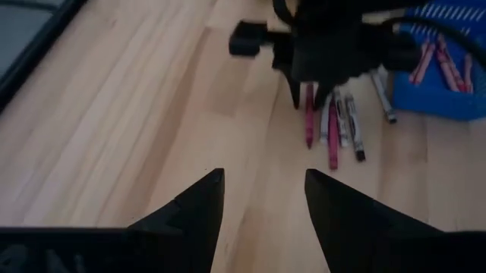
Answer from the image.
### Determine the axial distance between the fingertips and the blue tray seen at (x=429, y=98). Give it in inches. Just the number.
6.5

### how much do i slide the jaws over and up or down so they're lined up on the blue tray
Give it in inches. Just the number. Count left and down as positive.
-7.4, -0.3

